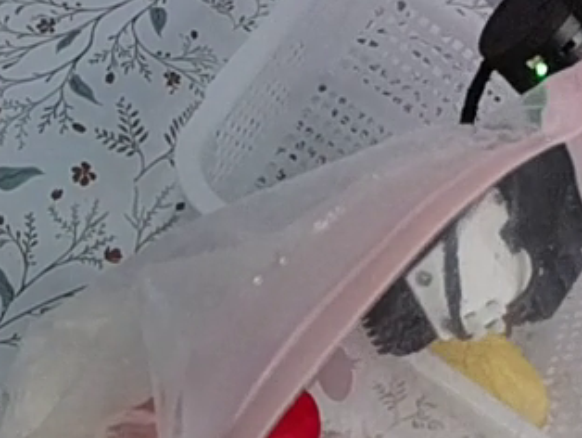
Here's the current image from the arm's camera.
Operator: Is the surface at column 353, row 65 or the surface at column 43, row 47 the nearer one?
Robot: the surface at column 43, row 47
Operator: Is the surface at column 236, row 106 or the surface at column 141, row 75 the nearer one?
Robot: the surface at column 236, row 106
Operator: Is the surface at column 410, row 90 or the surface at column 10, row 103 the nearer one?
Robot: the surface at column 10, row 103
Operator: Where along the depth axis is the surface at column 206, row 19, counting from the camera?
Robot: 49.8 centimetres
